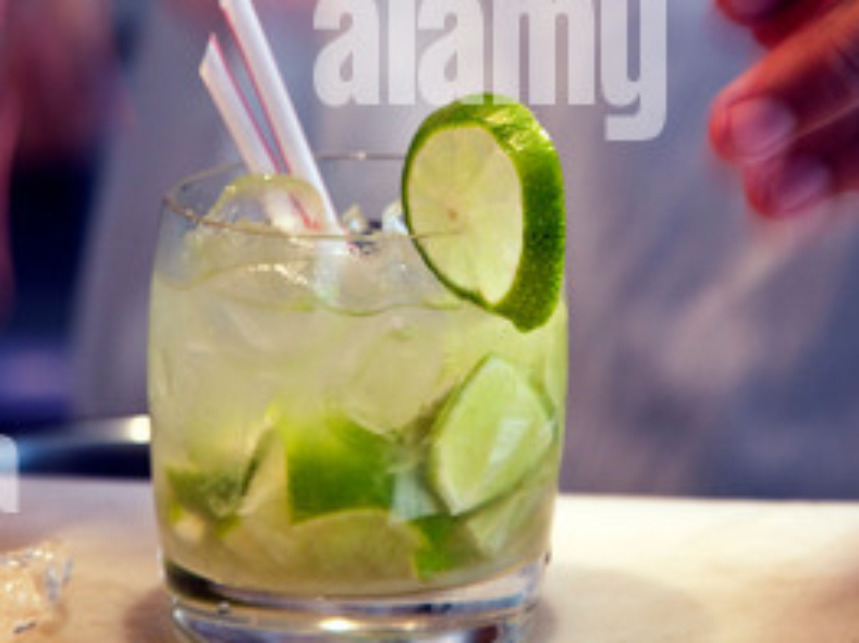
longest side of the lime slice in drink located at [488, 207] = 46 mm
3D dist the glass base located at [357, 625] to the caipirinha drink located at [367, 399] = 47 mm
